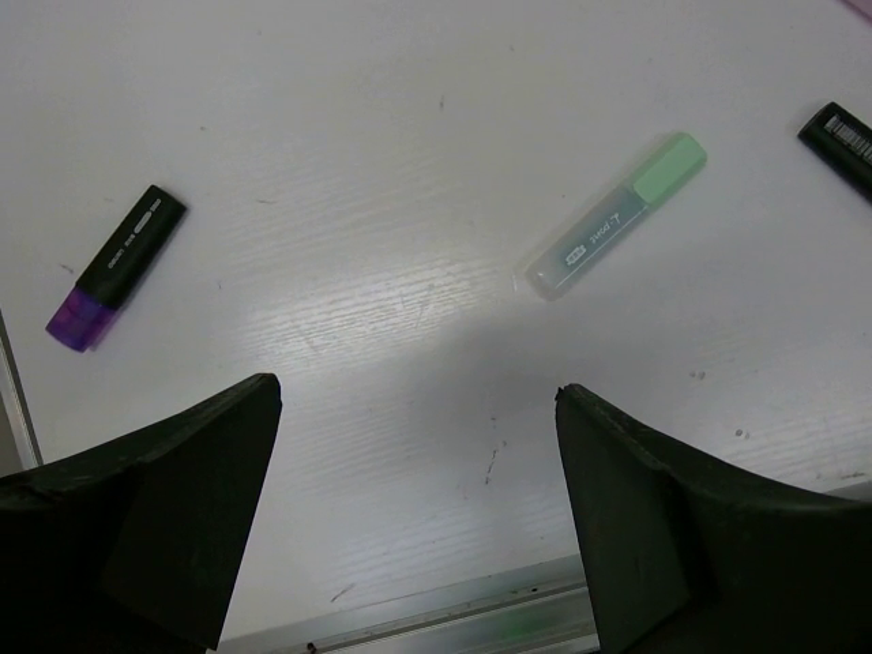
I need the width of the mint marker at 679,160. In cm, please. 2.1 centimeters
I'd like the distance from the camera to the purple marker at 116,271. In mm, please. 302 millimeters
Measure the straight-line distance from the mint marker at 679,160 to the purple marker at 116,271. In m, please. 0.319 meters
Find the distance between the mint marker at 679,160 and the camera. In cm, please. 28.7 centimeters
